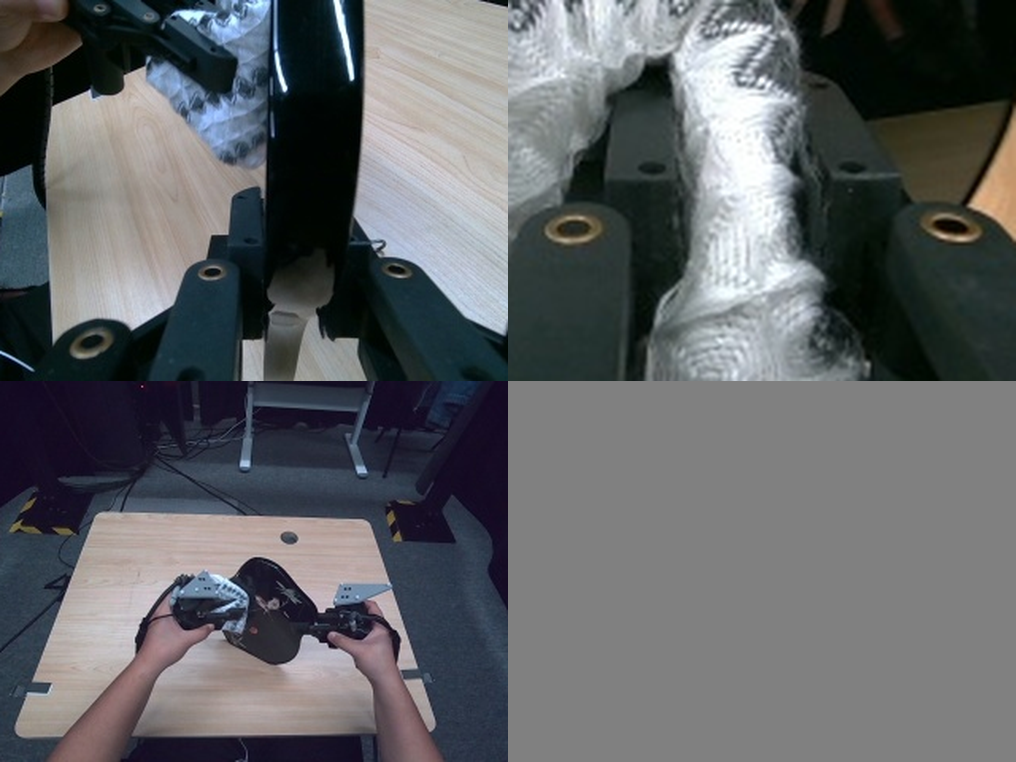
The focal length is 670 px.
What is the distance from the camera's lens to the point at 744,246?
0.08 metres

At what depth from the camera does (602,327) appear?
6.0cm

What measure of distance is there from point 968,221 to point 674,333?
0.04 m

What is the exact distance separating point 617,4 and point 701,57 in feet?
0.05

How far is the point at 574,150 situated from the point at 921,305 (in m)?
0.05

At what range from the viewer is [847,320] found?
0.279 ft

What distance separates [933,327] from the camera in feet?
0.22

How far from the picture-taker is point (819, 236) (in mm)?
85

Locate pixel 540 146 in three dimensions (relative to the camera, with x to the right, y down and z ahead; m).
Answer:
(-0.030, -0.006, 0.088)

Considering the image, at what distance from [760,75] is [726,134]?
11 mm

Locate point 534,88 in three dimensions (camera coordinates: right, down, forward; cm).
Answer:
(-3.0, -1.3, 8.5)

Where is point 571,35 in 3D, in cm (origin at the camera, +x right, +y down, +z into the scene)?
(-2.6, -2.1, 8.8)

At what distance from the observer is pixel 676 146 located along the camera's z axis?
88mm

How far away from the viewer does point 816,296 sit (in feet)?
0.27

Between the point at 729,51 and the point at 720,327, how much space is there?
4.0cm

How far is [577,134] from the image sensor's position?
0.09m

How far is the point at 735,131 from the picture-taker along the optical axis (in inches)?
3.53

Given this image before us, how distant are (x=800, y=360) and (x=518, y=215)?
42 millimetres
